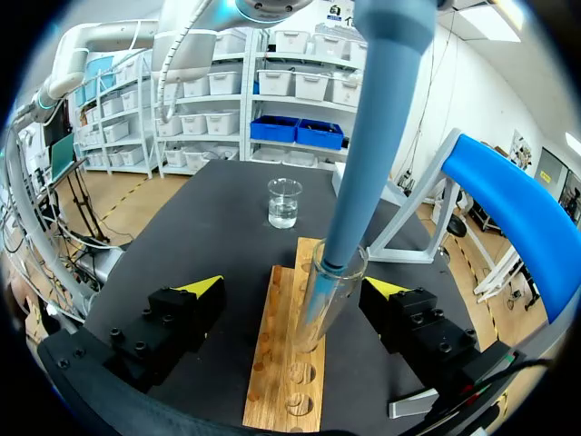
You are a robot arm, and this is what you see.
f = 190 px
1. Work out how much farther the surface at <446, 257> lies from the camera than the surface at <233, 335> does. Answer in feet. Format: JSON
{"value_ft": 3.9}
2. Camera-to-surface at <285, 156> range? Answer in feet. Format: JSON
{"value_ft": 6.4}
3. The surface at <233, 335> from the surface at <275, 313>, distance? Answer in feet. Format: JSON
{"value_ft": 0.2}
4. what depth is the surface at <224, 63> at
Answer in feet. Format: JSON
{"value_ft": 5.3}
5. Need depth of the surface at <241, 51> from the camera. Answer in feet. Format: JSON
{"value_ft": 4.4}
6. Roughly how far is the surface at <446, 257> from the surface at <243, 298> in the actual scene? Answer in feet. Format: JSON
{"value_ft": 6.4}
